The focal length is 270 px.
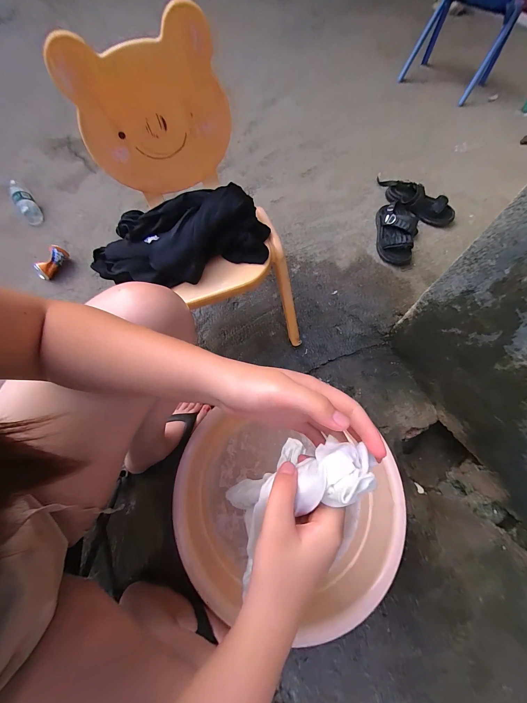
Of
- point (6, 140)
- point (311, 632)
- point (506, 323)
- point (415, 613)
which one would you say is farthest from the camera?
point (6, 140)

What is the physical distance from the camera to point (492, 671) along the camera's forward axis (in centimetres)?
51.4

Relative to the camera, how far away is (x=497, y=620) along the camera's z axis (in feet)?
1.80

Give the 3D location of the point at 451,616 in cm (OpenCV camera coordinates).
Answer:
(38.6, 54.4, 55.6)

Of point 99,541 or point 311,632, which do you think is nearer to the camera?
point 311,632

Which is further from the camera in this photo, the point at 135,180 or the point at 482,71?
the point at 482,71

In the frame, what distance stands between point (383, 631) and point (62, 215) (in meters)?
1.44

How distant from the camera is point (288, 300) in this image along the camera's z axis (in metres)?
0.66

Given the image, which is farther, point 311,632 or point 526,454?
point 526,454

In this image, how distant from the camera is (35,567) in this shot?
0.28 m

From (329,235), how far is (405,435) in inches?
25.64

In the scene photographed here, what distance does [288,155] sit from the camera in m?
0.97

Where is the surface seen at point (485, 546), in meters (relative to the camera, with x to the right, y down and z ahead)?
(0.512, 0.450, 0.626)

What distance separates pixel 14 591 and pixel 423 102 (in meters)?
1.69

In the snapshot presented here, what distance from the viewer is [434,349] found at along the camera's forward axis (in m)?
0.67

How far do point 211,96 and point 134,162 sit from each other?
7.35 inches

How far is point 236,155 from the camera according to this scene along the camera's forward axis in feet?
3.35

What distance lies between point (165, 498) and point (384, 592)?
48.3 centimetres

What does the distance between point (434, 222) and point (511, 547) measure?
875 millimetres

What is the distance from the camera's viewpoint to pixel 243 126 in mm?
1012

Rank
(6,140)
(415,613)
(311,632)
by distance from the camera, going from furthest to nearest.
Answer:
(6,140), (415,613), (311,632)

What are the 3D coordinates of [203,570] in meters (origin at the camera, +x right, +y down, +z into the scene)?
(-0.105, 0.385, 0.477)

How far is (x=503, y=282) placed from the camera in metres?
0.48
